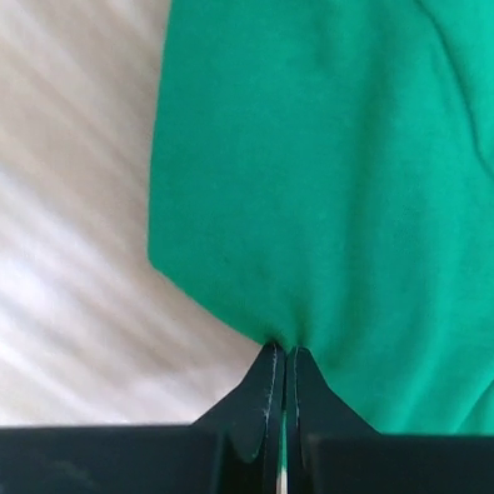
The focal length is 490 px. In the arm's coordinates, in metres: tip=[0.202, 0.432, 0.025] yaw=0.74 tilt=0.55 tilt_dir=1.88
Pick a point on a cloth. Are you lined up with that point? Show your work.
Cloth: pixel (430, 193)
Spot straight below the gripper: (281, 350)
Gap right in the image ≈ 0.044 m
Gap up in the image ≈ 0.048 m
Image right, in the arm's axes = (cos(yaw), sin(yaw)) = (cos(0.74), sin(0.74)) = (0.738, 0.674)
Image up, in the arm's axes = (-sin(yaw), cos(yaw)) = (-0.674, 0.738)
Move = gap right × image right + gap up × image up = 0.044 × (0.738, 0.674) + 0.048 × (-0.674, 0.738) = (0.000, 0.065) m
Target = tip + move = (0.202, 0.432) + (0.000, 0.065) = (0.202, 0.497) m
Distance to move = √(0.000² + 0.065²) = 0.065 m
Lined up (within 0.02 m)? 0.065 ≥ 0.02, so no
